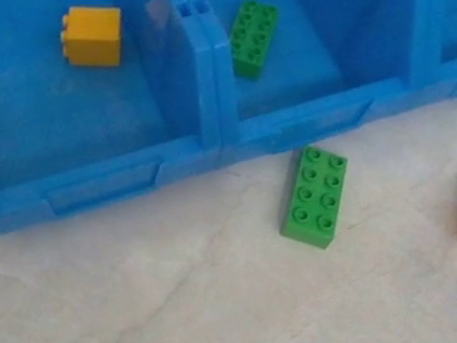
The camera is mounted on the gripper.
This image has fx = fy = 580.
the green lego seen at 311,216 width (real)	3.2 cm
the yellow lego seen at 90,36 width (real)	4.4 cm
the yellow lego seen at 90,36 observed depth	42.9 cm
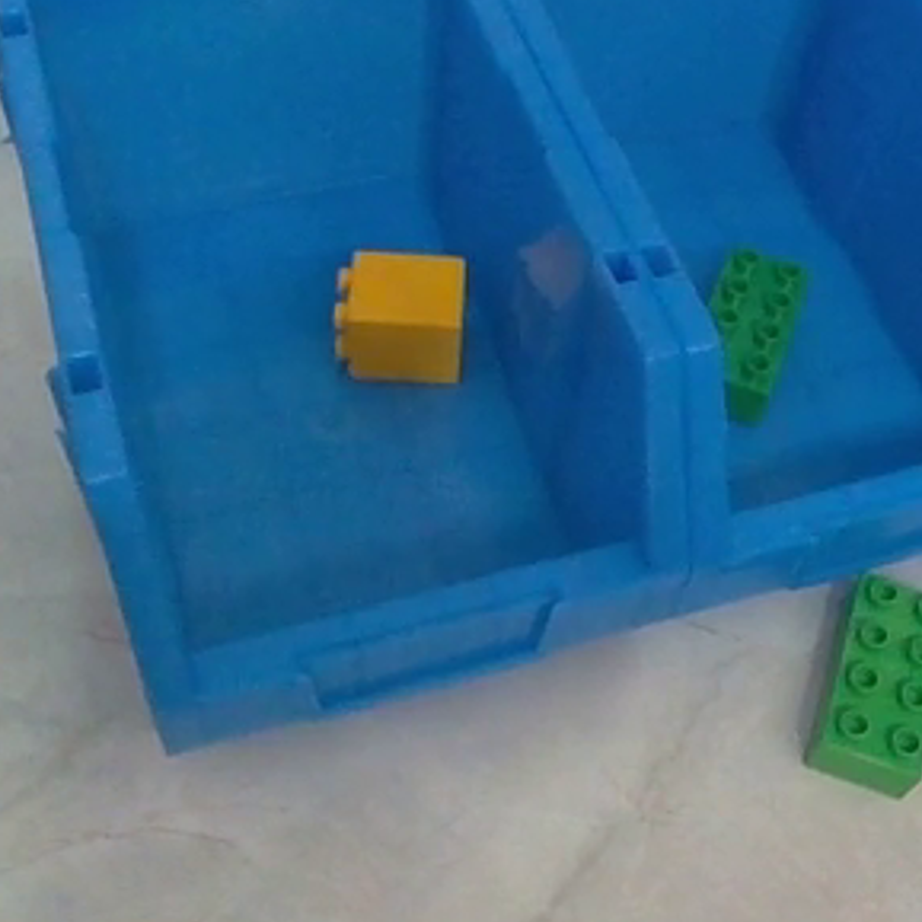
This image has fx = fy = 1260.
the green lego seen at 875,719 observed depth	37.8 cm
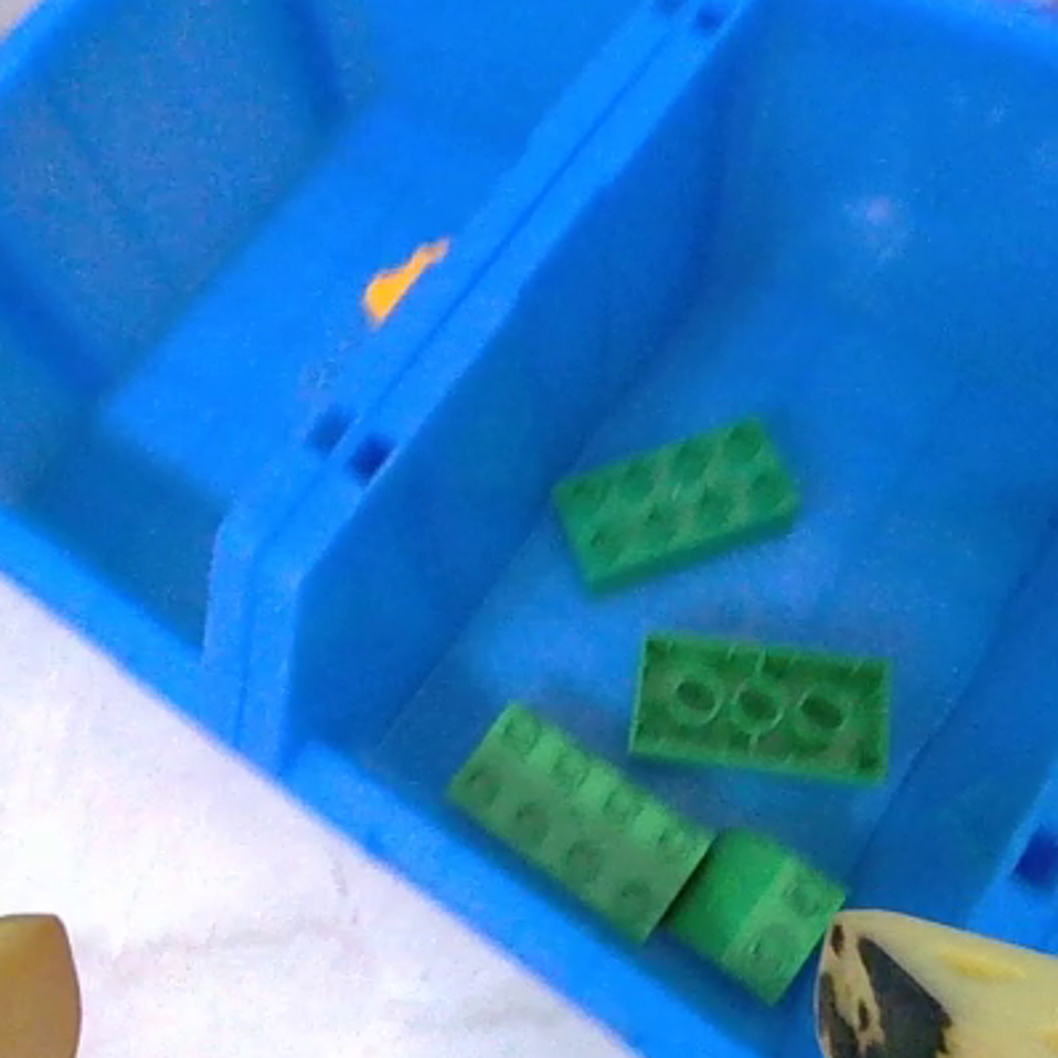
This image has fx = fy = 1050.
the green lego seen at 716,703 observed depth	27.4 cm
